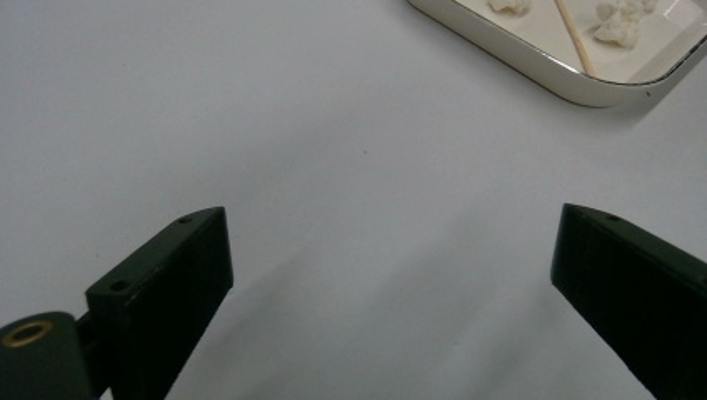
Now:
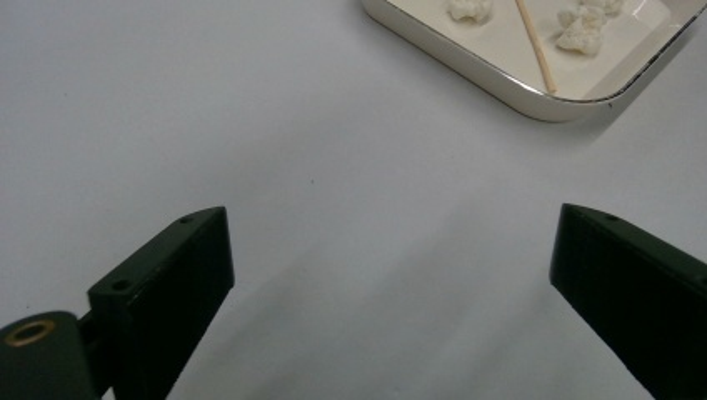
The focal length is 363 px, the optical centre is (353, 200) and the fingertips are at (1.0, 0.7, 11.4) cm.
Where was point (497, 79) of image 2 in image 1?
[538, 60]
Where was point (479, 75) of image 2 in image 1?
[522, 59]
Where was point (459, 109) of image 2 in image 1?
[500, 91]
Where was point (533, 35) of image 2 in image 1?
[571, 27]
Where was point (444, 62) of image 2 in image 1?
[486, 48]
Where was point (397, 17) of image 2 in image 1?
[440, 3]
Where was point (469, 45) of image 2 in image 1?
[509, 34]
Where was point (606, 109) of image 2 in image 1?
[645, 97]
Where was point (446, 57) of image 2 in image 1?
[489, 42]
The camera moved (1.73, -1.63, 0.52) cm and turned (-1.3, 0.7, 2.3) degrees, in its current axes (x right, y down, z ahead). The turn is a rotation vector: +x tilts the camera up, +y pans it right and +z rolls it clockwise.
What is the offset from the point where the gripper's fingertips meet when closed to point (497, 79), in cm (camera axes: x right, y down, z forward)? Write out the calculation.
Same point in image 1: (538, 60)
Lens distortion: small
Corrected for the turn = (538, 60) rotated by (1.3, -0.7, -2.3) degrees = (528, 44)
Shift in y = 44 - 79 = -35 px
Pixels from centre = 44 - 200 = -156 px
Depth = (focal length · move down - pixels from centre · move ahead) / shift = (363 · (-1.63) - (-156) · 0.52) / (-35) = (-591.69 - (-81.12)) / (-35) = -510.57 / (-35) = 14.6 cm
Right of the camera = (x - centre x) · depth / focal length = (497 - 353) · 14.6 / 363 = 5.8 cm
Down from the camera = (y - centre y) · depth / focal length = (79 - 200) · 14.6 / 363 = -4.9 cm
From the fingertips = (right, down, depth) - fingertips = (5.8, -4.9, 14.6) - (1.0, 0.7, 11.4) = (4.8, -5.6, 3.2) cm
Between the fingers? no
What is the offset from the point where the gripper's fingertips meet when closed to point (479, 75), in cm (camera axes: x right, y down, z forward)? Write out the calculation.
Same point in image 1: (522, 59)
Lens distortion: small
Corrected for the turn = (522, 59) rotated by (1.3, -0.7, -2.3) degrees = (512, 44)
Shift in x = 512 - 479 = 33 px
Pixels from centre = 512 - 353 = 159 px
Depth = (focal length · move right - pixels from centre · move ahead) / shift = (363 · 1.73 - 159 · 0.52) / 33 = (627.99 - 82.68) / 33 = 545.31 / 33 = 16.5 cm
Right of the camera = (x - centre x) · depth / focal length = (479 - 353) · 16.5 / 363 = 5.7 cm
Down from the camera = (y - centre y) · depth / focal length = (75 - 200) · 16.5 / 363 = -5.7 cm
From the fingertips = (right, down, depth) - fingertips = (5.7, -5.7, 16.5) - (1.0, 0.7, 11.4) = (4.7, -6.4, 5.1) cm
Between the fingers? no
